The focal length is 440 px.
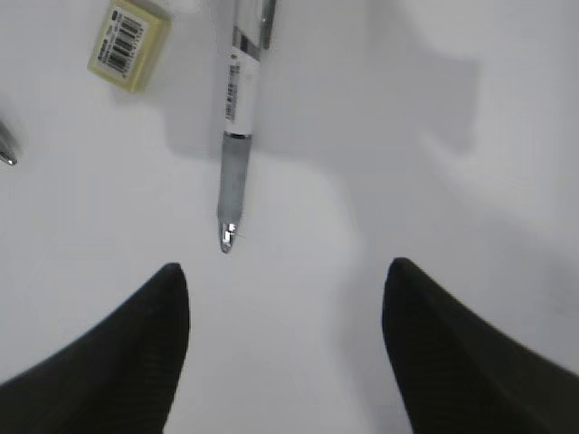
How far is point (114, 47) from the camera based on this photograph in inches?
6.77

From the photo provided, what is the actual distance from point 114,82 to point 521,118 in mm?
159

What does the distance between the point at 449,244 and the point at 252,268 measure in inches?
3.46

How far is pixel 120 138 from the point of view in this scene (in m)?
0.194

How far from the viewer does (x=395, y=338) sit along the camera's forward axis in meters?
0.109

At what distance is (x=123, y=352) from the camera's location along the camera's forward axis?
3.08 inches

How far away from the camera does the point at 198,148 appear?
191 mm

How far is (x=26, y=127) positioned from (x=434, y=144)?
176 millimetres

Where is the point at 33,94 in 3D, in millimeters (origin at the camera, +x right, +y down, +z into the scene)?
(-111, -45, 193)

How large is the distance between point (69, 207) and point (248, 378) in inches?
4.75

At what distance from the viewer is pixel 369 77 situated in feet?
0.572

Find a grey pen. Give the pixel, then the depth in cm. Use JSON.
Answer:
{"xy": [237, 127], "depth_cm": 17.8}

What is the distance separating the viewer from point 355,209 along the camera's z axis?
0.628 feet

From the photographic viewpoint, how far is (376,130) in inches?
7.09

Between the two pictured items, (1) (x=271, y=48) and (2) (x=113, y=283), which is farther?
(2) (x=113, y=283)

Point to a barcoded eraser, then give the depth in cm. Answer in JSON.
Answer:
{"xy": [129, 43], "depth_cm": 17.1}

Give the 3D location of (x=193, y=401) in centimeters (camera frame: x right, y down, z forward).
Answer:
(-5.2, 10.6, 23.5)

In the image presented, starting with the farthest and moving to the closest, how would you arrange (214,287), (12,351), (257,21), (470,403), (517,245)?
(12,351) > (214,287) > (517,245) > (257,21) > (470,403)

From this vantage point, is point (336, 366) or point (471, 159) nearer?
point (471, 159)
